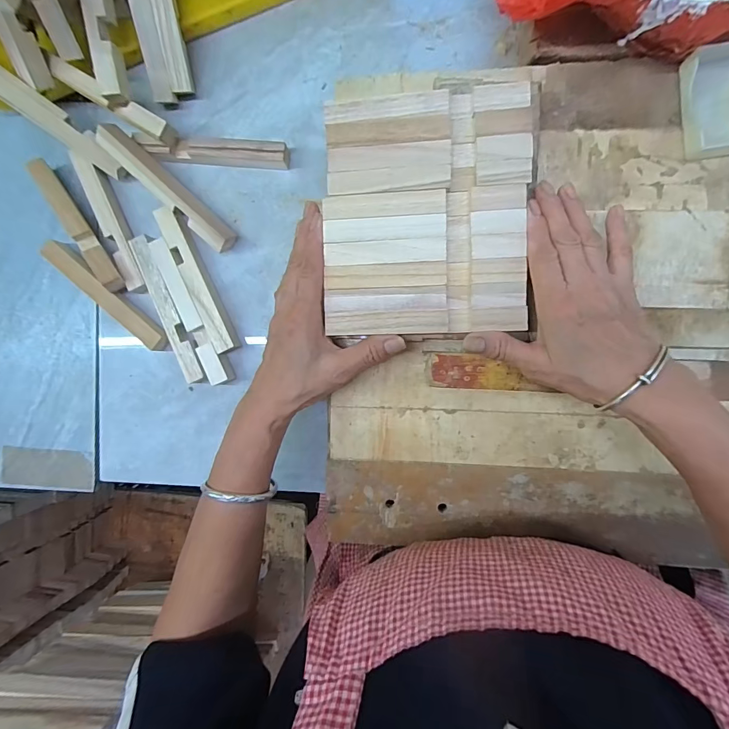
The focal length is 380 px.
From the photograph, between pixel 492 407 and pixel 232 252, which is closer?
pixel 492 407

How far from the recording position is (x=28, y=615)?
491mm

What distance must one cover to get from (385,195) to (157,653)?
1.175ft

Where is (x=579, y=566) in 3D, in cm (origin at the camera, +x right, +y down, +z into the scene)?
(13.1, 12.3, 23.3)

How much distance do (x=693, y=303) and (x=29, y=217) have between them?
0.636 m

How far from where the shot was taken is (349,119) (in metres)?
0.287

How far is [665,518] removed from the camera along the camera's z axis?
331mm

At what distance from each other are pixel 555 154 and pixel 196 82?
346 mm

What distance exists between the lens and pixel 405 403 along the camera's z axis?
1.085ft

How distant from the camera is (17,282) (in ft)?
1.339

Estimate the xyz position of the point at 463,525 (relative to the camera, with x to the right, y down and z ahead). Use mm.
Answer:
(92, 149, 353)

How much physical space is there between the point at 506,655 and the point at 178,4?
0.556 m

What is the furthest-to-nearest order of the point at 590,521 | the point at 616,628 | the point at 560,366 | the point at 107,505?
the point at 107,505 > the point at 590,521 > the point at 560,366 > the point at 616,628

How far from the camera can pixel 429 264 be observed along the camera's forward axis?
0.941 feet

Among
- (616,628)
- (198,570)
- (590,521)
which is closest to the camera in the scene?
(616,628)

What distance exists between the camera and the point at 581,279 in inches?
10.19

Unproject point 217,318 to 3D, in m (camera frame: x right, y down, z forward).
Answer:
(-0.142, -0.045, 0.372)

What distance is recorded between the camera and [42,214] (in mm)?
415

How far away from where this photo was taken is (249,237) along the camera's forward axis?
0.381m

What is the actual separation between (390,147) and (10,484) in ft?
1.692

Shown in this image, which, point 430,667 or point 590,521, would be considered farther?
point 590,521

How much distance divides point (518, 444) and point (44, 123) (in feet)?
1.669

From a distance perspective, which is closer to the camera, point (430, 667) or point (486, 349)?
point (430, 667)
